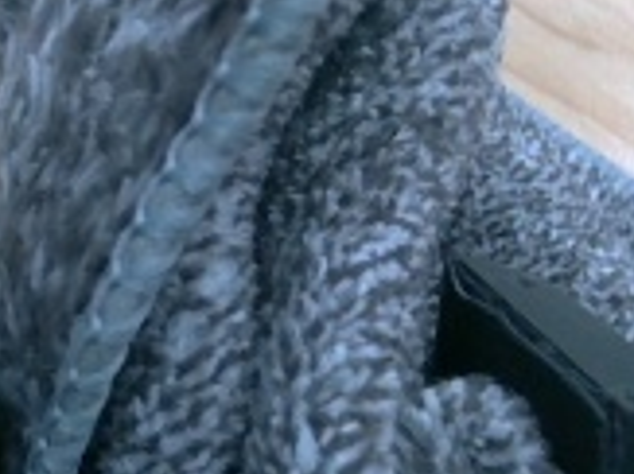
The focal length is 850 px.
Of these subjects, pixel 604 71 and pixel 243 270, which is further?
pixel 604 71

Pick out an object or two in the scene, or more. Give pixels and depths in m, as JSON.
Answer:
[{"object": "cloth", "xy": [266, 332], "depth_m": 0.073}]

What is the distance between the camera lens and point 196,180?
6.3cm

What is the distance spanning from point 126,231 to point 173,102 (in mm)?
10

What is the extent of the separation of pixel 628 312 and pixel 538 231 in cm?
1.5

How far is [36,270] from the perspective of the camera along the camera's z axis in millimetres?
69

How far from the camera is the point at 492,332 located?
88 mm

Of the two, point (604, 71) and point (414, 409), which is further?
point (604, 71)

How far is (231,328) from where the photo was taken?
6.9cm

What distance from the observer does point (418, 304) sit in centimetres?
7.7

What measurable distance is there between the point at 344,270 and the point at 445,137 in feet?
0.054

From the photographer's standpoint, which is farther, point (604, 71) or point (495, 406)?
point (604, 71)

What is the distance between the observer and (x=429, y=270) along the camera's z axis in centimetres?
7.9

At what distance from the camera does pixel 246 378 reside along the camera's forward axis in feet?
0.232

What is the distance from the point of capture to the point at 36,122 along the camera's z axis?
72 mm

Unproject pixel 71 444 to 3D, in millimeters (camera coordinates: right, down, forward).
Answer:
(-21, 18, 68)

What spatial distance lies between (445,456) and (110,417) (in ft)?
0.094

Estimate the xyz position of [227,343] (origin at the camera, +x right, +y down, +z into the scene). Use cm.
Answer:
(-0.8, 0.9, 6.9)
